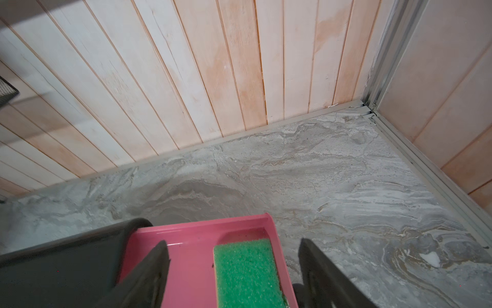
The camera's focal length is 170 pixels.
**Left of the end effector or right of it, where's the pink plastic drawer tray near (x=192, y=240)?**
left

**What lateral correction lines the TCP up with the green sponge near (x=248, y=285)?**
0.012 m to the right

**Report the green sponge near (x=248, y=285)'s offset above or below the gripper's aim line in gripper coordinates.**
0.109 m down

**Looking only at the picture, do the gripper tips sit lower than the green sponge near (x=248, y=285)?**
no

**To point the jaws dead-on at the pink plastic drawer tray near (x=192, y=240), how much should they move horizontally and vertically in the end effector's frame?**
0.056 m to the left, 0.100 m down

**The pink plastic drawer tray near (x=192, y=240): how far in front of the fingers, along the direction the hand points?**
0.084 m

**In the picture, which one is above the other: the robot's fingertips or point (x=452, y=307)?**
the robot's fingertips

